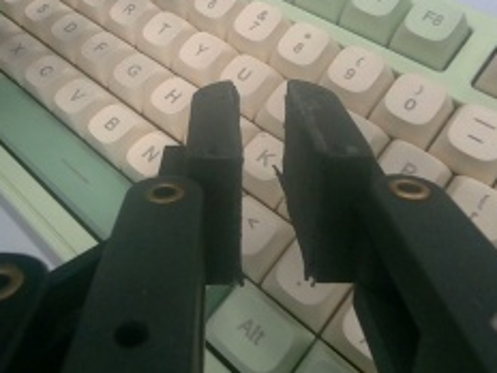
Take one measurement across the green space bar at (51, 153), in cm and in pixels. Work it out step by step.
Actual span ≈ 1.7 cm
Opposite edges: (32, 173), (71, 134)
Span in the image = √((71 − 32)² + (173 − 134)²) = 55 px
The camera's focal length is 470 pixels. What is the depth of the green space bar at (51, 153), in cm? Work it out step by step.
Distance from the camera = focal length × actual span / span in the image = 470 × 1.7 / 55 = 14.5 cm
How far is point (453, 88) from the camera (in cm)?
13.7
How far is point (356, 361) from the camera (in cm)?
10.3
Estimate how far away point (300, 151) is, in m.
0.085
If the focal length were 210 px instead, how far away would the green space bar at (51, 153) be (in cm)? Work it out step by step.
Distance from the camera = focal length × actual span / span in the image = 210 × 1.7 / 55 = 6.5 cm
